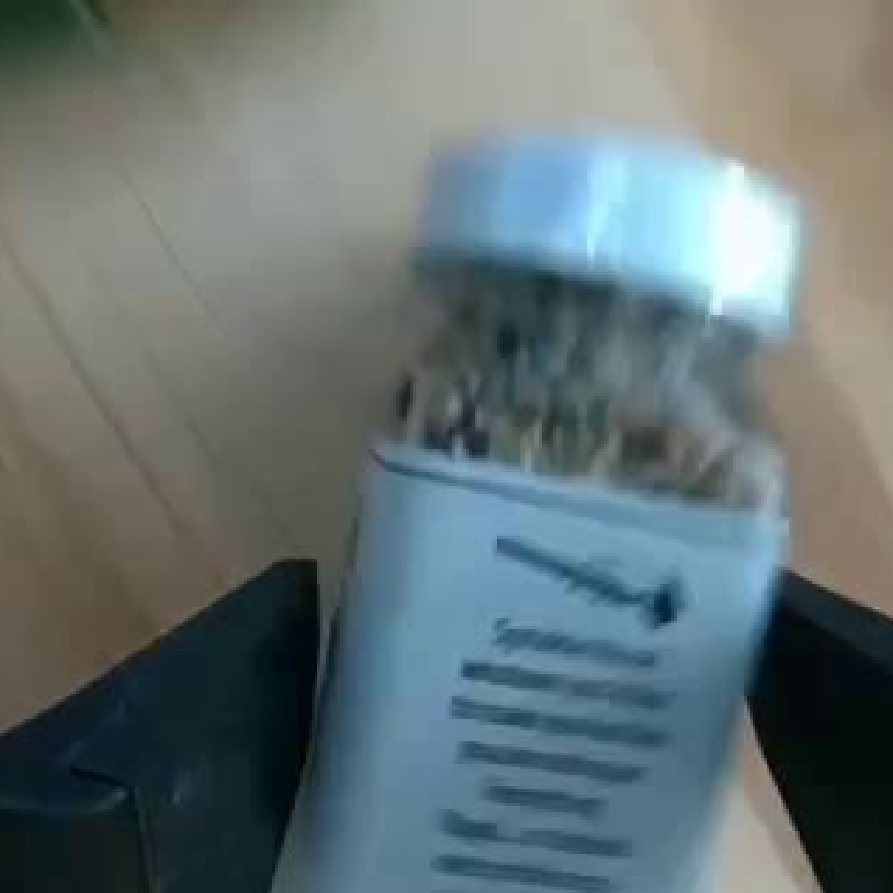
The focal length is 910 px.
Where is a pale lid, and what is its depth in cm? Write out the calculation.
Location: (650, 217)
Edge pixels: (602, 283), (629, 145)
Size in pixels = √((629 − 602)² + (283 − 145)²) = 141 px
Actual size ≈ 1.4 cm
Depth = focal length × actual size ÷ size in pixels = 910 × 1.4 ÷ 141 = 9.0 cm
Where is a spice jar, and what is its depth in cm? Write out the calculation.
Location: (571, 532)
Edge pixels: (361, 520), (764, 609)
Size in pixels = √((764 − 361)² + (609 − 520)²) = 413 px
Actual size ≈ 3.9 cm
Depth = focal length × actual size ÷ size in pixels = 910 × 3.9 ÷ 413 = 8.6 cm
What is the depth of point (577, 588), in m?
0.08
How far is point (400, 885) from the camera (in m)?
0.09
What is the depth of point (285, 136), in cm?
12.4
